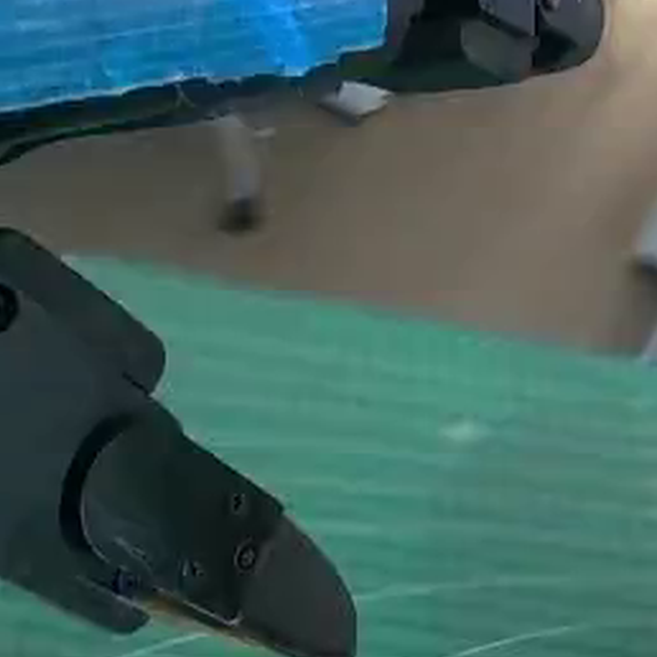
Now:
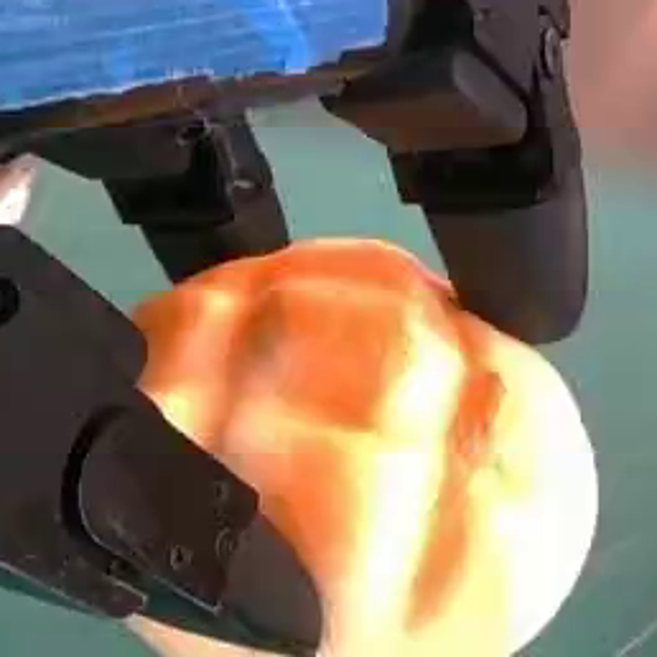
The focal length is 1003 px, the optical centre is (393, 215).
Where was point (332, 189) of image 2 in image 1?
[311, 320]
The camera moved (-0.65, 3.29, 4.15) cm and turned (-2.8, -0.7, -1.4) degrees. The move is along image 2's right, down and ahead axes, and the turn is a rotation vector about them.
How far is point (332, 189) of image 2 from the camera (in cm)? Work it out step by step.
Same point in image 1: (311, 320)
Lens distortion: small
Corrected for the turn = (311, 320) rotated by (2.8, 0.7, 1.4) degrees = (322, 269)
Disparity in y = 269 - 189 = 80 px
Pixels from centre = 269 - 215 = 54 px
Depth = (focal length * move down - pixels from centre * move ahead) / disparity = (1003 * 3.29 - 54 * 4.15) / 80 = (3299.87 - 224.1) / 80 = 3075.77 / 80 = 38.4 cm
